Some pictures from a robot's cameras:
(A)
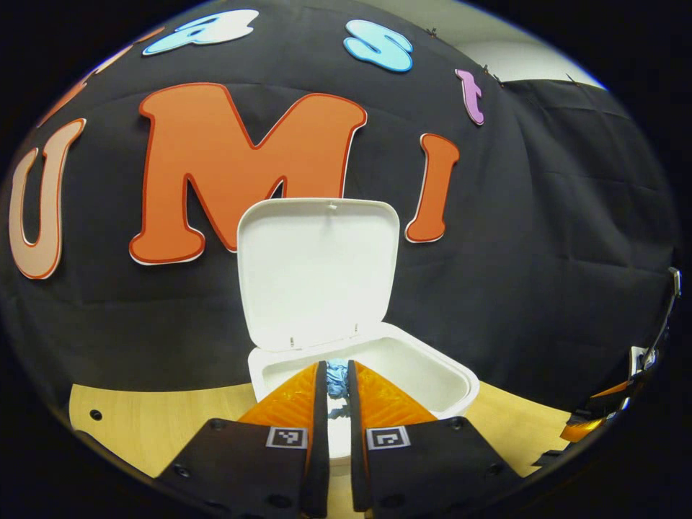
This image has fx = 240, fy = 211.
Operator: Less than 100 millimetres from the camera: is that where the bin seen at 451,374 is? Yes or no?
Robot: No
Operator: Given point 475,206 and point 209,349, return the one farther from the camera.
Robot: Point 475,206
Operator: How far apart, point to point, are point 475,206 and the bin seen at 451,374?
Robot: 548 millimetres
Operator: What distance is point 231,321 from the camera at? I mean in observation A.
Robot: 368 millimetres
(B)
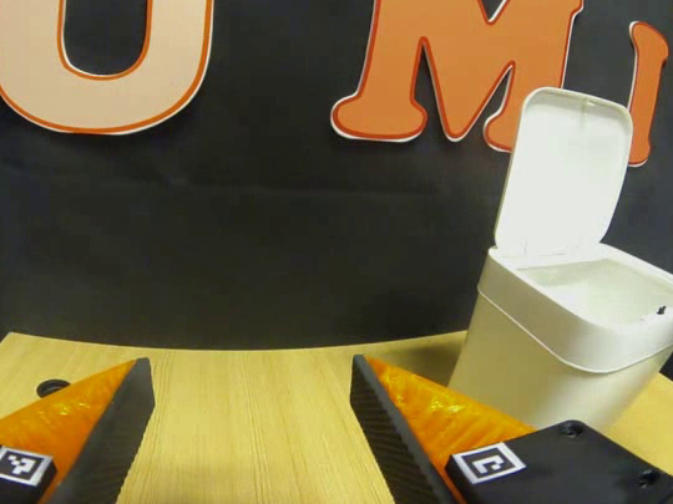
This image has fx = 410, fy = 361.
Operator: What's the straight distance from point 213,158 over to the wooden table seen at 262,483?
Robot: 452 millimetres
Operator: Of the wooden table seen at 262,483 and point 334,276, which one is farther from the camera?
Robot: Point 334,276
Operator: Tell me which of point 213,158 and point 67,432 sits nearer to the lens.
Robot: Point 67,432
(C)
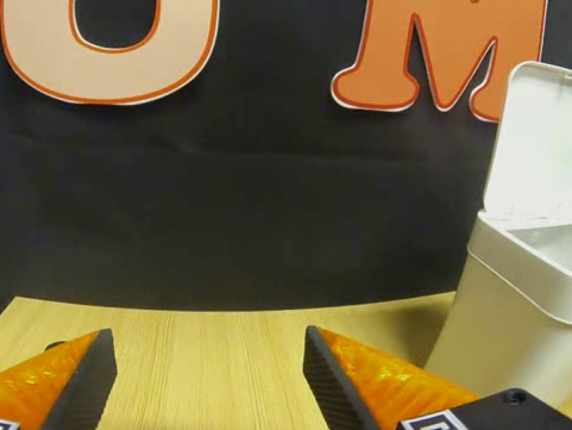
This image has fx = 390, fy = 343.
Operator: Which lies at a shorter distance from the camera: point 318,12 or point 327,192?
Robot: Point 318,12
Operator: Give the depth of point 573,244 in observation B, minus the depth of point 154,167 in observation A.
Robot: 233 millimetres
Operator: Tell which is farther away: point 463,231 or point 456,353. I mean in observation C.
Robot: Point 463,231
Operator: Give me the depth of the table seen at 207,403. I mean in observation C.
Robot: 459 millimetres
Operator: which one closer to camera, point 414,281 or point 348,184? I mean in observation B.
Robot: Point 348,184
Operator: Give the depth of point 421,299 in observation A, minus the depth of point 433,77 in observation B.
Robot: 121 millimetres
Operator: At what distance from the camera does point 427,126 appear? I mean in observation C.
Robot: 491 millimetres
